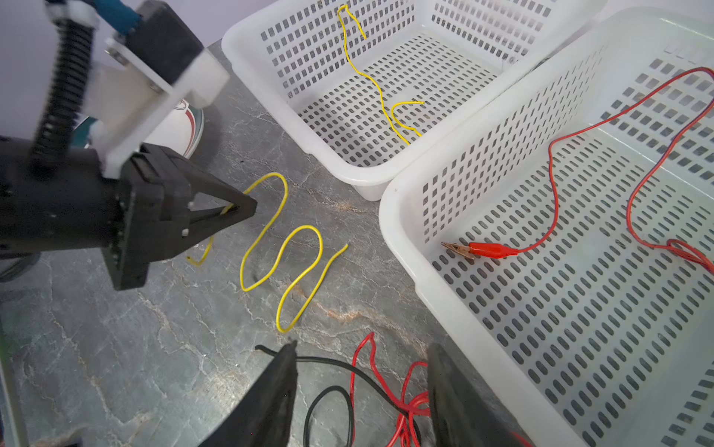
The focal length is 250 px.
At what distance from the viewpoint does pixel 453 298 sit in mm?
142

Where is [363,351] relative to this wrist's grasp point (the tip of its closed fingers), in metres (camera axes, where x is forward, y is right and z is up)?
(0.134, 0.004, -0.066)

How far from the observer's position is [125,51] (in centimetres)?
13.0

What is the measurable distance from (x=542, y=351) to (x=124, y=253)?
0.308m

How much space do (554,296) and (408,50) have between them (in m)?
0.371

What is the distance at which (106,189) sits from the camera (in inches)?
5.71

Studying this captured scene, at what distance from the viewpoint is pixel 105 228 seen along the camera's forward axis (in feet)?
0.479

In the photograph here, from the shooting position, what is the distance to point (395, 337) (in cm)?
23.1

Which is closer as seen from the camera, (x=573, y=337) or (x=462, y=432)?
(x=462, y=432)

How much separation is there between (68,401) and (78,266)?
0.438 feet

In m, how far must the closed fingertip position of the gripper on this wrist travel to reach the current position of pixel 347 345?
0.151

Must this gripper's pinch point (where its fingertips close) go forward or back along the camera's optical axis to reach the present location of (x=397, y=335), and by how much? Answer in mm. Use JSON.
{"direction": "forward", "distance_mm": 137}

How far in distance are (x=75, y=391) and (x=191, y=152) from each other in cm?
25.0

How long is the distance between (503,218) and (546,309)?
87mm

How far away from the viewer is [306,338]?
0.777 ft

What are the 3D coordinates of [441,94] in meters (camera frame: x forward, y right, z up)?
(0.349, 0.113, 0.157)

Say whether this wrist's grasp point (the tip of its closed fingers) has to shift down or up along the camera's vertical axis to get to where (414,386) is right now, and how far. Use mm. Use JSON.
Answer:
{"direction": "down", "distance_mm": 87}

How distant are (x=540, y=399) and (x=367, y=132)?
291mm

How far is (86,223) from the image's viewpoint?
139 mm

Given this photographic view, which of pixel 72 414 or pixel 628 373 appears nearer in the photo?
pixel 628 373

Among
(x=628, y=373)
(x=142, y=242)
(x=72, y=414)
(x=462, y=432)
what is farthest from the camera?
(x=72, y=414)

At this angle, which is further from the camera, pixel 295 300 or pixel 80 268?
pixel 80 268

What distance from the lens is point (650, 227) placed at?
24.8cm

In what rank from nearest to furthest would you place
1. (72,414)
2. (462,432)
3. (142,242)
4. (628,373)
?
1. (462,432)
2. (142,242)
3. (628,373)
4. (72,414)

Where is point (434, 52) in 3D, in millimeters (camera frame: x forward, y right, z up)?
(388, 115, 235)

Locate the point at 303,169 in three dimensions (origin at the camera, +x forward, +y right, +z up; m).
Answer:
(0.322, -0.073, 0.054)

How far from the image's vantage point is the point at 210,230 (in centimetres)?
20.9
